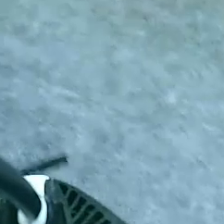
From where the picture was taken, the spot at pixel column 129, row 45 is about 23.6cm away.
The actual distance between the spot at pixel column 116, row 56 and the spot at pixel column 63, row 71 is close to 3.1cm.
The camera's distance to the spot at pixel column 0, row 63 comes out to 22.4cm.
